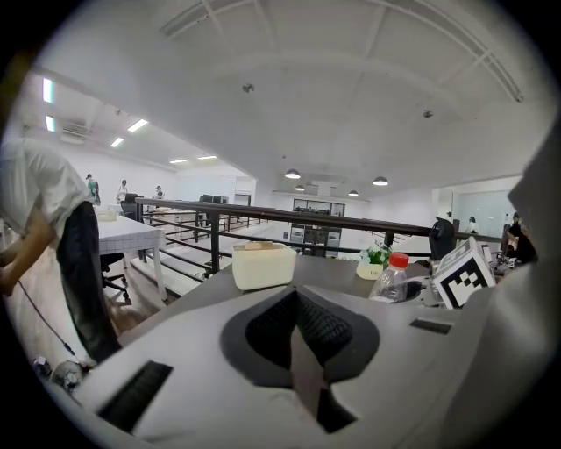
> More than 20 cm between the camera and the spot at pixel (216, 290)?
yep
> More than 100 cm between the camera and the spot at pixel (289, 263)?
nope
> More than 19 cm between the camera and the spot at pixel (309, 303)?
nope
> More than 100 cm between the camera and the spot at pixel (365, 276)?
nope
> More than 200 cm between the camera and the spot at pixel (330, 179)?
yep
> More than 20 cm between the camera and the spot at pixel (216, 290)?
yep
